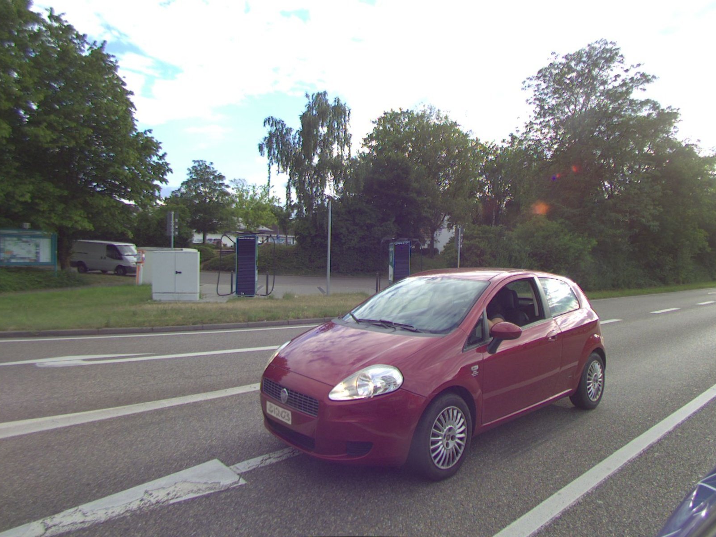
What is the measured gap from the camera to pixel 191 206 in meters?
43.3

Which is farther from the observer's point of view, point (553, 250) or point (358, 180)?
point (358, 180)

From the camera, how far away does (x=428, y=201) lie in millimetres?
36356

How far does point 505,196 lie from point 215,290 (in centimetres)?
4316

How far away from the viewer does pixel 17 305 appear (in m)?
12.4

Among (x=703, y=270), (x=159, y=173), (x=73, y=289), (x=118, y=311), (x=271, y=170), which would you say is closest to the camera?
(x=118, y=311)

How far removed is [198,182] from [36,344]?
40.6 m

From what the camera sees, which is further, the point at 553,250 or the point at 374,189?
the point at 374,189

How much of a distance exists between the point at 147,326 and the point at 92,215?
53.5ft

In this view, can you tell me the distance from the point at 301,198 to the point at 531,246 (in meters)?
17.1

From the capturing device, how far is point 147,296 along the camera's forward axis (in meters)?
14.9

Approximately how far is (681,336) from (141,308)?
12.9 m

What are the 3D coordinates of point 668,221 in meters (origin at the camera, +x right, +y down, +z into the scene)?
(24.03, -3.51, 34.53)

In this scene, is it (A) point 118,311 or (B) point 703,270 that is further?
(B) point 703,270

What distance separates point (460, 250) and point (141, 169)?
1614cm

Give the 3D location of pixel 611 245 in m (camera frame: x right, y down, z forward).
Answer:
(19.12, -1.68, 33.53)

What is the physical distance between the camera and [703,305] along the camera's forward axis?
56.6 ft

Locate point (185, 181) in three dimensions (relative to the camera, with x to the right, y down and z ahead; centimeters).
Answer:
(-1780, -864, 4567)

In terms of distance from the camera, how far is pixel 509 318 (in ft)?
14.5

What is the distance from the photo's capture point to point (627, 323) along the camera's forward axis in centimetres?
1175

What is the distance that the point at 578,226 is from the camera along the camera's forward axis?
3182 cm

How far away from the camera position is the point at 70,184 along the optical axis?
20.5m

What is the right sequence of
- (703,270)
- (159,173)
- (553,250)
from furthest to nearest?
(703,270)
(553,250)
(159,173)
